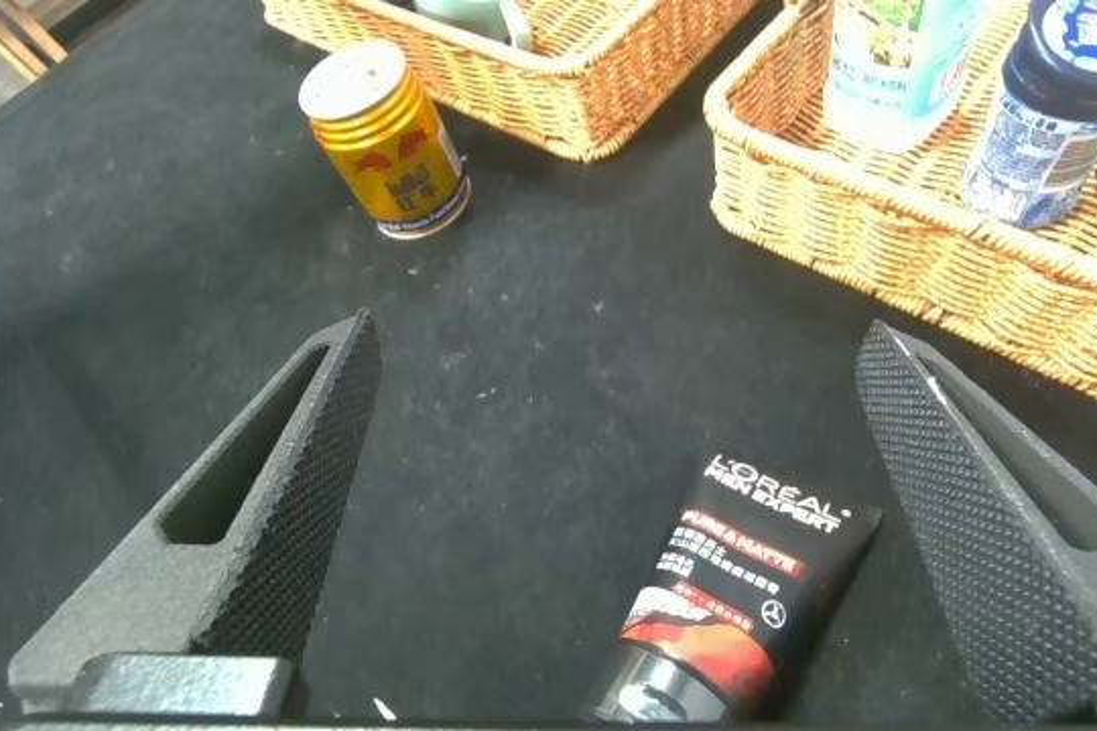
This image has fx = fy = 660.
Does the gold can at (x=362, y=100) stretch wider than 40 millimeters?
Answer:
Yes.
checking depth order, the tube at (x=764, y=549) or the gold can at (x=362, y=100) nearer the camera?
Answer:
The tube.
